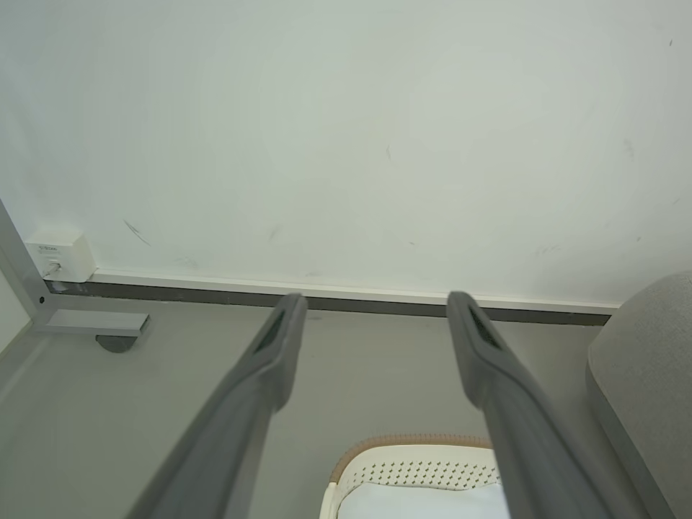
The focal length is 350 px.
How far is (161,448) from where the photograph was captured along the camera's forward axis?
553mm

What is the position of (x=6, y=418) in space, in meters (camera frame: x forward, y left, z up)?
(0.574, 0.560, -0.262)

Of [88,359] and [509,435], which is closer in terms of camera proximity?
[509,435]

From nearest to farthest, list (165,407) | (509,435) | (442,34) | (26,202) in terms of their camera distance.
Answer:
(509,435)
(442,34)
(165,407)
(26,202)

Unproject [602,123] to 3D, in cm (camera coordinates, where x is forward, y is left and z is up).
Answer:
(57.1, -43.7, 23.3)

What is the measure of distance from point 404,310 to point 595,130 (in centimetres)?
51.1

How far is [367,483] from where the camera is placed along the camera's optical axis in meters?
0.462

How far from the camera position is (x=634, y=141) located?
0.585 m

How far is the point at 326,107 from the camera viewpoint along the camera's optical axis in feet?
1.900

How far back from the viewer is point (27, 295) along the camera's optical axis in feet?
1.999

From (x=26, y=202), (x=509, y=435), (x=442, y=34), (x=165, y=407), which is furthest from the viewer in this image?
(x=26, y=202)

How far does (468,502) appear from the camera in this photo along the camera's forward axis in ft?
1.501

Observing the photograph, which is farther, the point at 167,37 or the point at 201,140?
the point at 201,140

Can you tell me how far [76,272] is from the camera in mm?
728

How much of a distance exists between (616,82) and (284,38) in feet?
1.723

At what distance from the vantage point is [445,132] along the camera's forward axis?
0.593 metres

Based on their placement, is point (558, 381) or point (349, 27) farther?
point (558, 381)

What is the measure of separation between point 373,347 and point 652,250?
648 mm

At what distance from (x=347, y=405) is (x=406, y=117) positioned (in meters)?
0.513

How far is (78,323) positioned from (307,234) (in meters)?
0.448

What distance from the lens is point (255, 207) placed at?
2.248 ft

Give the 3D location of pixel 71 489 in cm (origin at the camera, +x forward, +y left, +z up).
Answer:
(49.6, 39.6, -33.2)

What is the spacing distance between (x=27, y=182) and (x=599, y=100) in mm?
1018
